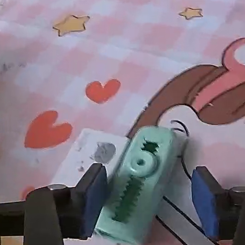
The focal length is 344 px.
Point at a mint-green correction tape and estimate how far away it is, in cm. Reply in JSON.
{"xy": [143, 183], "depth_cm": 16.2}
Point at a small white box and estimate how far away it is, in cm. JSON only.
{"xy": [86, 150], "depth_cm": 18.2}
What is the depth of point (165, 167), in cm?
16.9
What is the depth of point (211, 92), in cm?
21.9
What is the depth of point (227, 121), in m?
0.20
